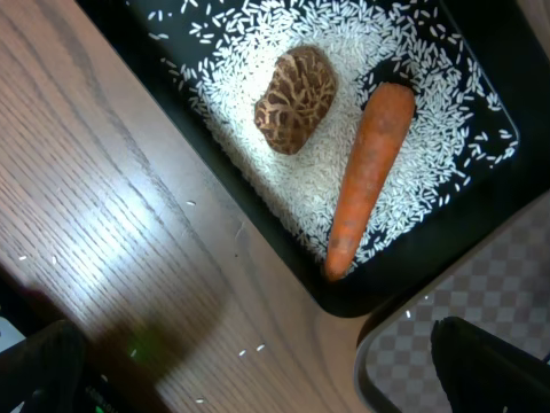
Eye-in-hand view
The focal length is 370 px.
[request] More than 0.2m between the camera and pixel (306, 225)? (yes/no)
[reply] Yes
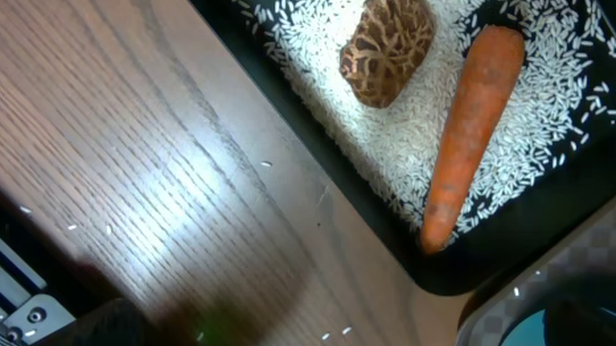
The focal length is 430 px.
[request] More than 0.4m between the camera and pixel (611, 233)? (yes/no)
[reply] No
